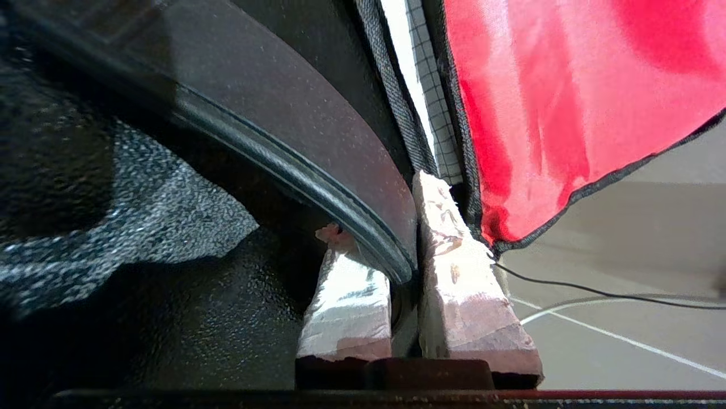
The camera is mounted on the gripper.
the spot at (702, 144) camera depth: 25.0cm
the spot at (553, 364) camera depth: 60.4cm
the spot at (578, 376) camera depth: 57.5cm
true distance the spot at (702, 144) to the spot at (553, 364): 47.6cm
